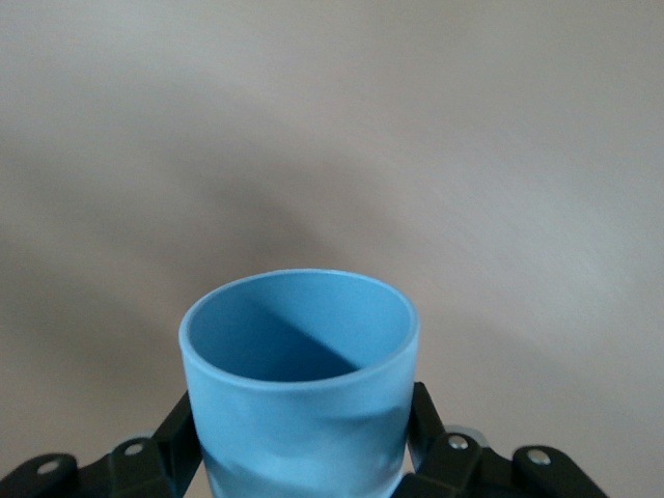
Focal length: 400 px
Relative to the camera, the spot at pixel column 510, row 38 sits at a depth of 27.1 centimetres.
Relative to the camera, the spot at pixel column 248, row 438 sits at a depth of 10.7 centimetres.
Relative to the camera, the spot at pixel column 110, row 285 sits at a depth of 34.2 centimetres.
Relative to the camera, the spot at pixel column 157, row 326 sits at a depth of 34.1 centimetres.
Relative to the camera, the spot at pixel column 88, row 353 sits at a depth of 35.5 centimetres.
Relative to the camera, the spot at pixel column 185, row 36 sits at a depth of 30.1 centimetres.
